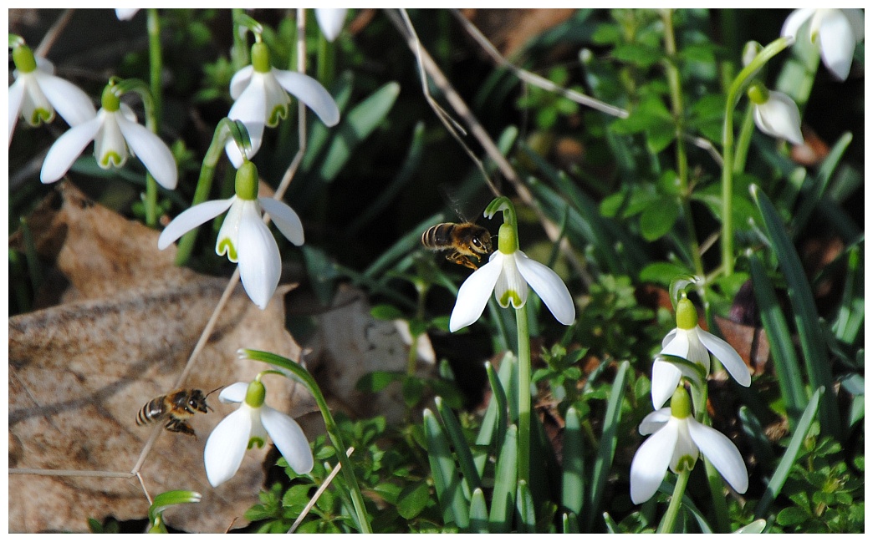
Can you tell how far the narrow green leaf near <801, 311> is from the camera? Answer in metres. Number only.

0.233

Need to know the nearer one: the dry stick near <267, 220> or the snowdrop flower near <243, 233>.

snowdrop flower

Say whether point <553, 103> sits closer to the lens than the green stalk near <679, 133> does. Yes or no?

No

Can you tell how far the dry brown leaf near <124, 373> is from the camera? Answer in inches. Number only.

9.8

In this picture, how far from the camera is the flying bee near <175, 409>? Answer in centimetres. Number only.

22.6

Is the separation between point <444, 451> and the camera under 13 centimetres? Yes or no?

No

